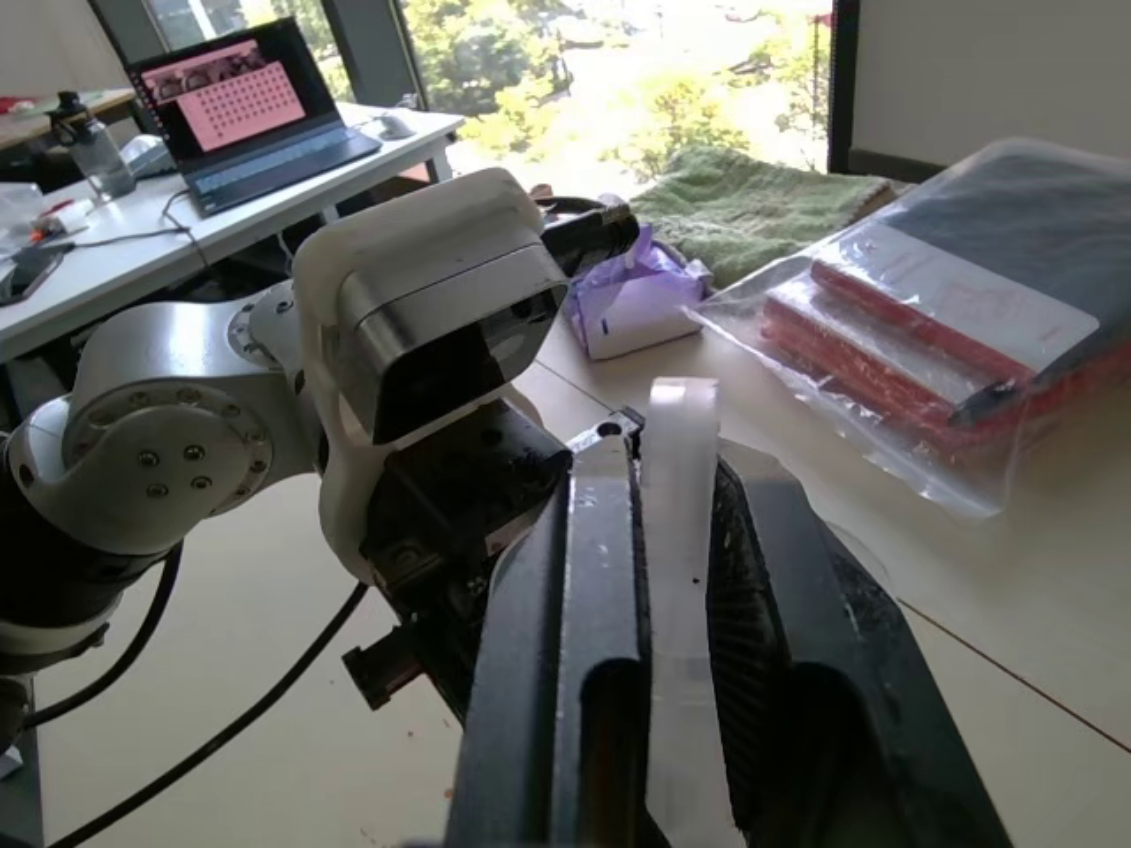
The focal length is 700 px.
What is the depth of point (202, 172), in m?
1.02
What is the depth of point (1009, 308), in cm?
37.3
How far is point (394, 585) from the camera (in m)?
0.16
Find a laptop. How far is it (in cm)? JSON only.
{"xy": [241, 106], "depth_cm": 102.2}
